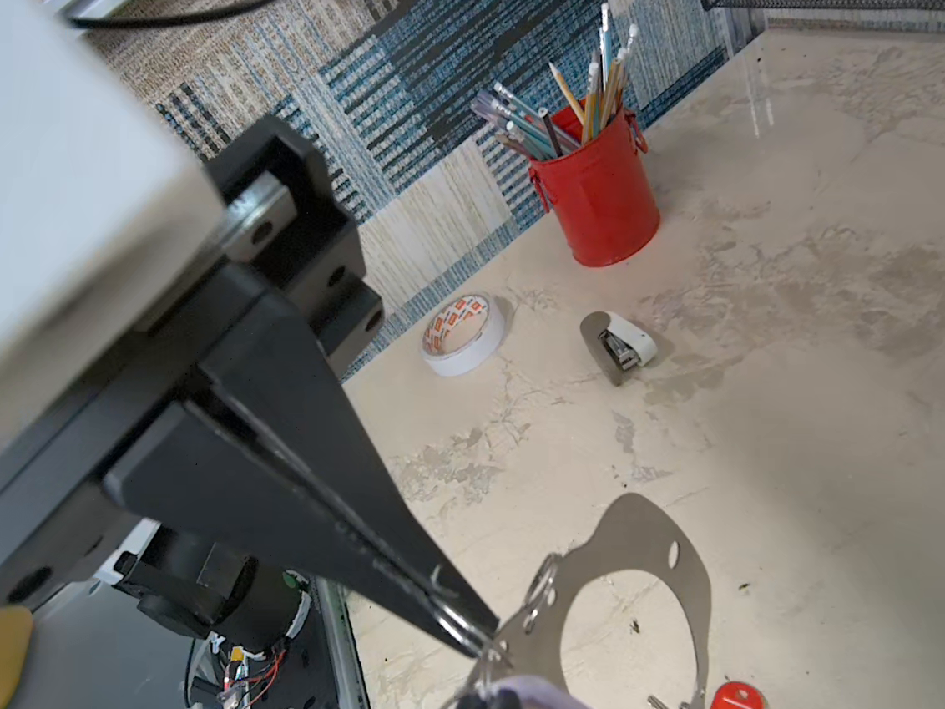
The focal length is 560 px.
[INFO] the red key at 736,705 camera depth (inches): 10.8
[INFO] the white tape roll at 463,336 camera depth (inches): 22.5
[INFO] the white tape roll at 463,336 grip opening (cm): 8.8
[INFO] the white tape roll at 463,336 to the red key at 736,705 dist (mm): 387
